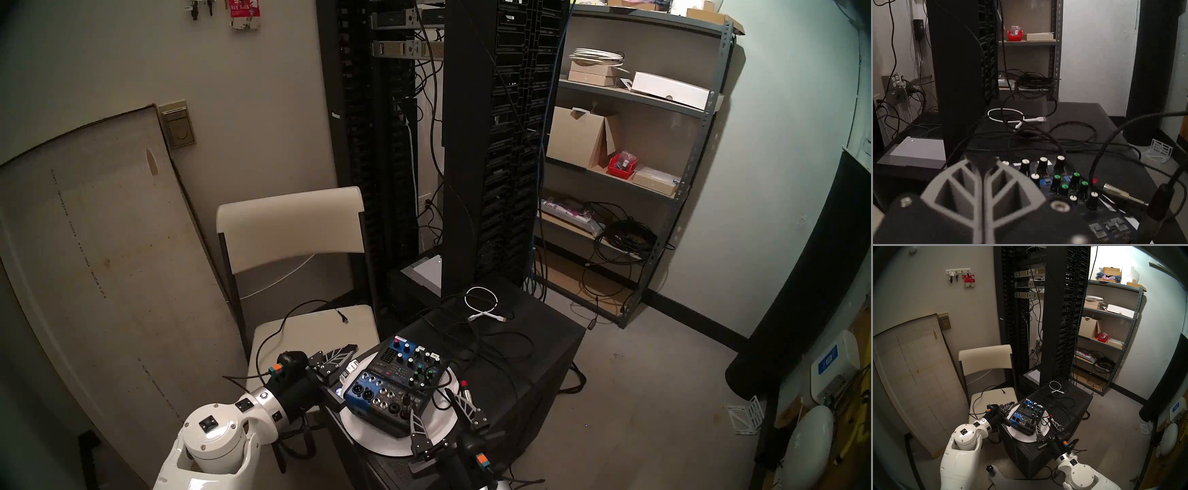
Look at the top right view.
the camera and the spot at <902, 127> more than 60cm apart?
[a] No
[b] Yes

[b]

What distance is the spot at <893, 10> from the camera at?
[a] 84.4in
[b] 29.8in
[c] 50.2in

[c]

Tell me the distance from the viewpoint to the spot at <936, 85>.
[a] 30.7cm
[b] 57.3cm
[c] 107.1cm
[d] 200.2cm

[b]

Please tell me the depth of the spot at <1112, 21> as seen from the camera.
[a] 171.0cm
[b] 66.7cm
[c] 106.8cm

[a]

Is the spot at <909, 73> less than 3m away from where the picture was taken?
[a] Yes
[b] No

[a]

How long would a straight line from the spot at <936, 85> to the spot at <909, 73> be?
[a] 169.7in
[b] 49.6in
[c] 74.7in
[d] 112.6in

[b]

